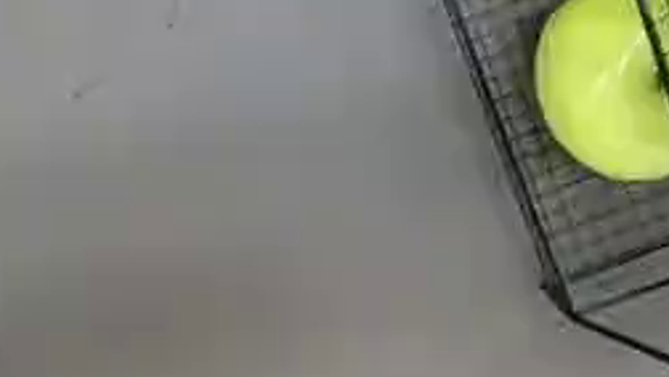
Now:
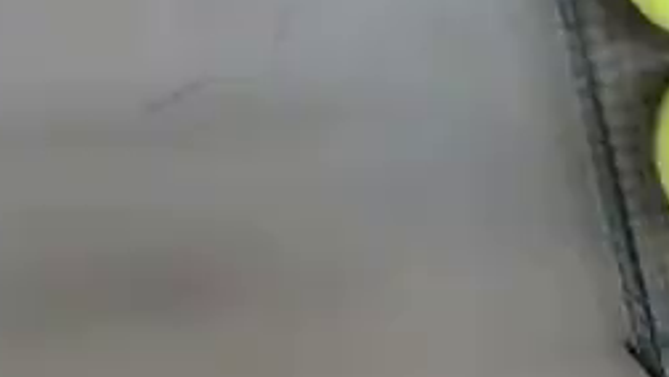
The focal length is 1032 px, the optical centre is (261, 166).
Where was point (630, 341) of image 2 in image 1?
[542, 282]
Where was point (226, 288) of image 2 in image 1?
[148, 278]
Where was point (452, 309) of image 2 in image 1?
[368, 271]
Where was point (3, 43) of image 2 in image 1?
out of view
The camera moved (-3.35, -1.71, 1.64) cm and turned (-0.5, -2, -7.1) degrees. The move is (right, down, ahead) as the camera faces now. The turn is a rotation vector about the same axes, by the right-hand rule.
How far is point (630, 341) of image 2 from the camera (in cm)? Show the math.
Same point in image 1: (542, 282)
Lens distortion: small
Without the rotation = (542, 282) rotated by (0.5, 2, 7.1) degrees = (564, 310)
Disparity in x = 564 - 630 = -66 px
Pixels from centre = 564 - 261 = 303 px
Depth = (focal length * move right - pixels from centre * move ahead) / disparity = (1032 * (-3.35) - 303 * 1.64) / (-66) = (-3457.2 - 496.92) / (-66) = -3954.12 / (-66) = 59.9 cm
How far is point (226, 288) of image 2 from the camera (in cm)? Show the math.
Same point in image 1: (148, 278)
Lens distortion: small
Without the rotation = (148, 278) rotated by (0.5, 2, 7.1) degrees = (172, 256)
Disparity in x = 172 - 226 = -54 px
Pixels from centre = 172 - 261 = -89 px
Depth = (focal length * move right - pixels from centre * move ahead) / disparity = (1032 * (-3.35) - (-89) * 1.64) / (-54) = (-3457.2 - (-145.96)) / (-54) = -3311.24 / (-54) = 61.3 cm
